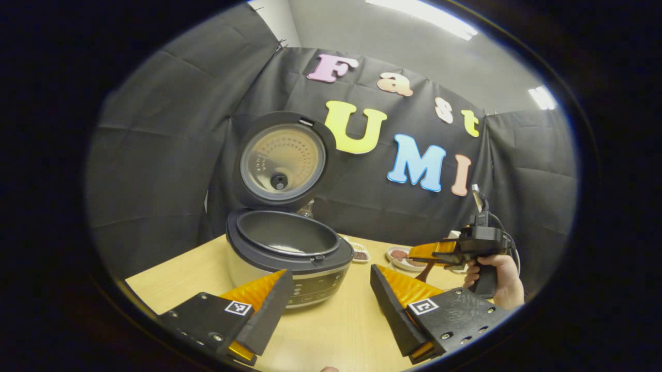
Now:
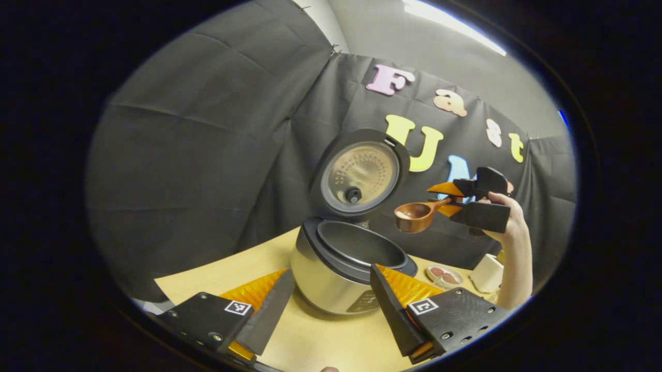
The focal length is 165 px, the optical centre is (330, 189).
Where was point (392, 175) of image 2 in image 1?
[319, 156]
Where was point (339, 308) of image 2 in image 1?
hidden
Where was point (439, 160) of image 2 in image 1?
[384, 140]
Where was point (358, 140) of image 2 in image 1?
[271, 124]
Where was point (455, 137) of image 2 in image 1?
[400, 116]
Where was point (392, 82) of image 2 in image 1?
[334, 70]
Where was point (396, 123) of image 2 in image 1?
[337, 108]
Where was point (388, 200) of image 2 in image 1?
[319, 183]
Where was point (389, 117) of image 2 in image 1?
[329, 103]
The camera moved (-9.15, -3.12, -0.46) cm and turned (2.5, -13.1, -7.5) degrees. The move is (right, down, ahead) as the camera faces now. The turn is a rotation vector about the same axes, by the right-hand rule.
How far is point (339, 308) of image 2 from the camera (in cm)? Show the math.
In image 1: hidden, so can't triangulate
Depth ≈ 20.3 cm
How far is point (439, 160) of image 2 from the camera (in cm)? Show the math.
In image 1: (384, 140)
Lens distortion: too large to triangulate
Depth ≈ 80.8 cm
